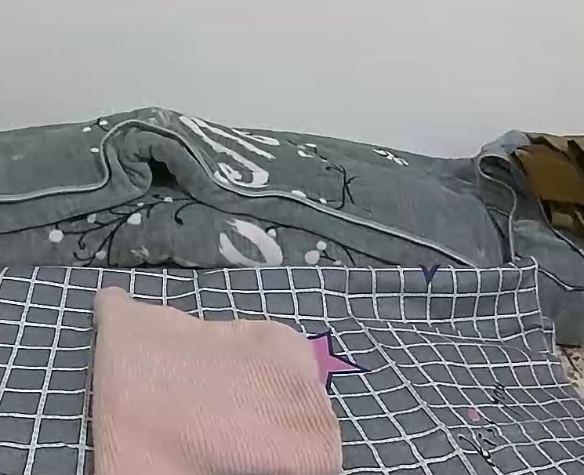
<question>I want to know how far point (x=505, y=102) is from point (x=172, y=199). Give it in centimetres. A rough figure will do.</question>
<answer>Around 90 centimetres.</answer>
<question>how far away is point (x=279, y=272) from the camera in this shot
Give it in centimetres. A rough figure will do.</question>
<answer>Around 66 centimetres.</answer>
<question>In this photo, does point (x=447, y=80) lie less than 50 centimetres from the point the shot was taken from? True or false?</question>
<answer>False.</answer>
